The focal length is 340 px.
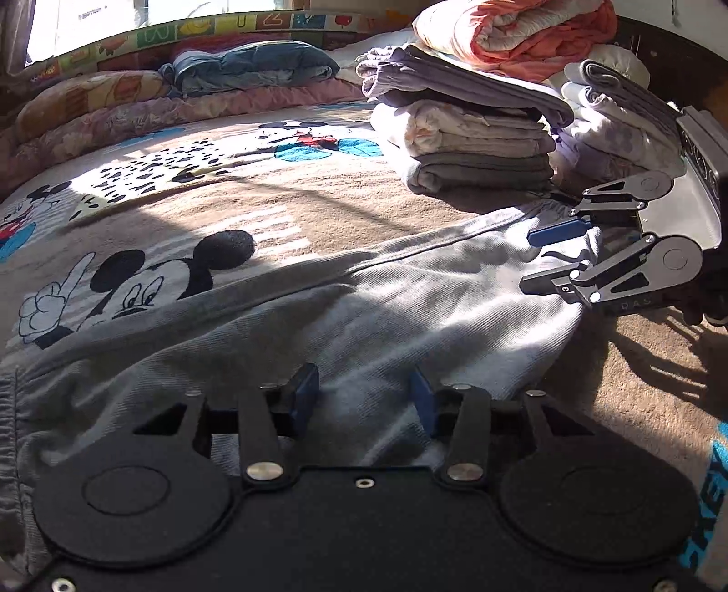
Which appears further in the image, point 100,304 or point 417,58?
point 417,58

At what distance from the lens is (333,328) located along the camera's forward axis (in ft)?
0.628

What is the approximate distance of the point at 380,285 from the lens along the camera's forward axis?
0.742 feet

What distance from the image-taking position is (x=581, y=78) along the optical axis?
14.90 inches

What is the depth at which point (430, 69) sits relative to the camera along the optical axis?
0.306 metres

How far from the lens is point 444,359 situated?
0.167 m

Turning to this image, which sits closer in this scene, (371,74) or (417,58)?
(417,58)

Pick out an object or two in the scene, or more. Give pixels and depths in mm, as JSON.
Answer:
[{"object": "cartoon-mouse blanket", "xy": [282, 218], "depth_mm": 310}, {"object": "orange quilt", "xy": [514, 32], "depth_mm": 648}]

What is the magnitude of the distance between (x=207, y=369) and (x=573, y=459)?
0.149m

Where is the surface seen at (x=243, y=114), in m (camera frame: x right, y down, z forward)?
(-0.363, -0.530, 0.861)

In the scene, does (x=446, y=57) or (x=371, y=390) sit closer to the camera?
(x=371, y=390)

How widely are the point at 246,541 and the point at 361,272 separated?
0.202 metres

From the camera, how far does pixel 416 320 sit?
7.91 inches

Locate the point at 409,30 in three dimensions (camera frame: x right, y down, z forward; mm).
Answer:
(180, -1089, 1090)

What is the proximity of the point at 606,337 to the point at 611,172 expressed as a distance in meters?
0.343

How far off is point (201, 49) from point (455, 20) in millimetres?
933

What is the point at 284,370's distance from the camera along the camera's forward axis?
0.160 meters

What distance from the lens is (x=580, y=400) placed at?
0.164m
